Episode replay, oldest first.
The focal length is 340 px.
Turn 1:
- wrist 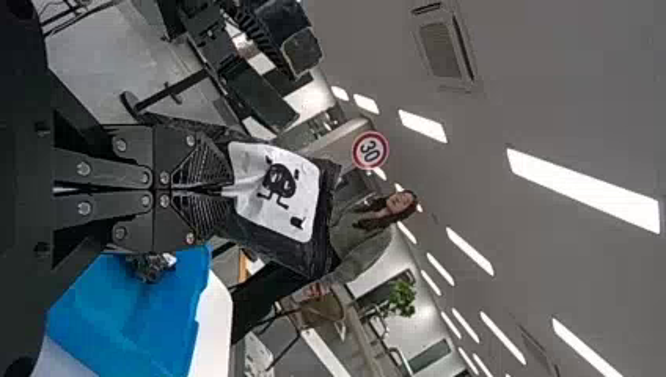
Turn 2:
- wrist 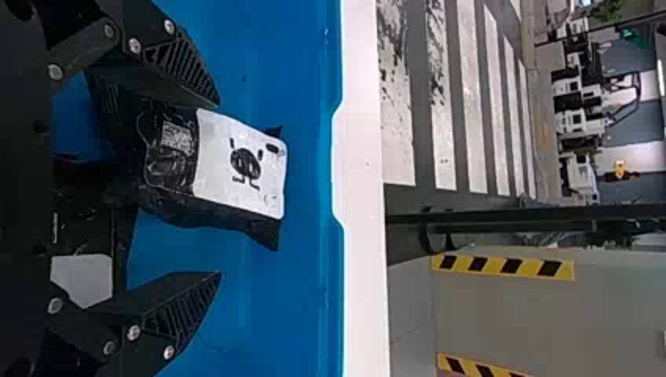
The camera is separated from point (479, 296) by one hundred ninety-seven centimetres.
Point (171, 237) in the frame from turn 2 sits twenty-two centimetres from the camera.
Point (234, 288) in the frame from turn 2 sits twenty-four centimetres from the camera.
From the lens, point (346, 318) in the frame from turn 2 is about thirty-five centimetres away.
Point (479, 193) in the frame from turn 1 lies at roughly three hundred ninety-one centimetres from the camera.
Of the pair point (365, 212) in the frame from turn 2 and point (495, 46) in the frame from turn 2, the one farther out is point (495, 46) in the frame from turn 2.
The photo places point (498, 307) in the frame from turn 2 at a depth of one hundred ninety centimetres.
